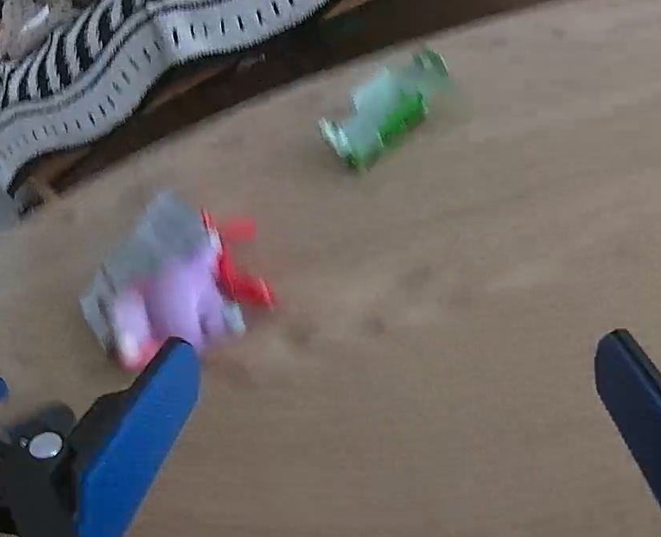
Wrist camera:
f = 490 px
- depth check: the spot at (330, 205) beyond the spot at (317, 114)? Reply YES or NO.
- NO
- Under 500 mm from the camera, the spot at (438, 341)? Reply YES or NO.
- YES
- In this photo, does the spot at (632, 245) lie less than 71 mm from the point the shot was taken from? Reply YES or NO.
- NO
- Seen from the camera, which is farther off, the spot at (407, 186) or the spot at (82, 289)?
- It's the spot at (82, 289).
